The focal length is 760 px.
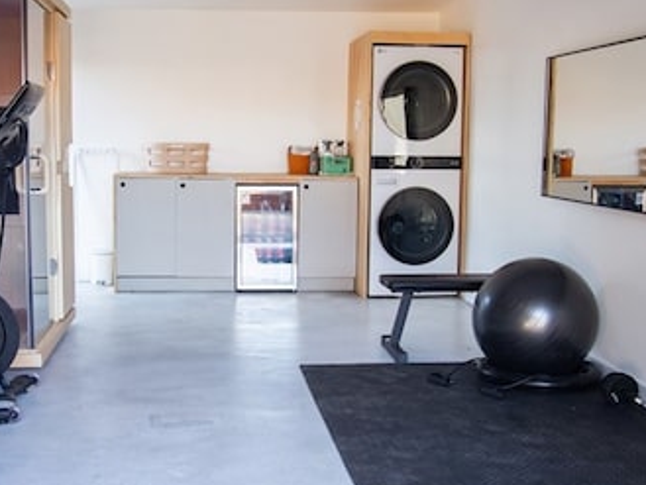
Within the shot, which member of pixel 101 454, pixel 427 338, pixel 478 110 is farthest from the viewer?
pixel 478 110

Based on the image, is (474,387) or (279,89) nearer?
(474,387)

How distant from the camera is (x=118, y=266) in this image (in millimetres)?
6205

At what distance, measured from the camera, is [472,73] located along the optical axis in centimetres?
609

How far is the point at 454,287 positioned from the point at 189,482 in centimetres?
219

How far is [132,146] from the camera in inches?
264

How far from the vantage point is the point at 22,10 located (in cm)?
376

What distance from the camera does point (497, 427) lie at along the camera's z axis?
135 inches

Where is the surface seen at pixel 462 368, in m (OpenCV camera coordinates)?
(0.76, 0.69, 4.31)

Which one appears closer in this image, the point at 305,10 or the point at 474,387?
the point at 474,387

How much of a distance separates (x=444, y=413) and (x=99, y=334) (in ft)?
7.77

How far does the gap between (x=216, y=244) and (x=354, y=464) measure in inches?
139

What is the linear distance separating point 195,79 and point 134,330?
2719 millimetres

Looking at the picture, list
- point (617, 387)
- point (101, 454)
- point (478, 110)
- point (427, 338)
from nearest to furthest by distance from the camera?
1. point (101, 454)
2. point (617, 387)
3. point (427, 338)
4. point (478, 110)

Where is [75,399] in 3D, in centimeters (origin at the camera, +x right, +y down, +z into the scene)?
(-120, 76, 359)

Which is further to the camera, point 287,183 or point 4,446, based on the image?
point 287,183

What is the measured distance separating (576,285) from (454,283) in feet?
2.63

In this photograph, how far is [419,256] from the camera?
20.6ft

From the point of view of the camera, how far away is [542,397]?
3847 mm

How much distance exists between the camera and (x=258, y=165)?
6883 mm

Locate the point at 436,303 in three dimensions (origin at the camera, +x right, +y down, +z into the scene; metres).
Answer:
(0.90, 0.48, 6.19)

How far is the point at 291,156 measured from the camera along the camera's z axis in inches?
260

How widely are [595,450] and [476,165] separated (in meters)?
3.22
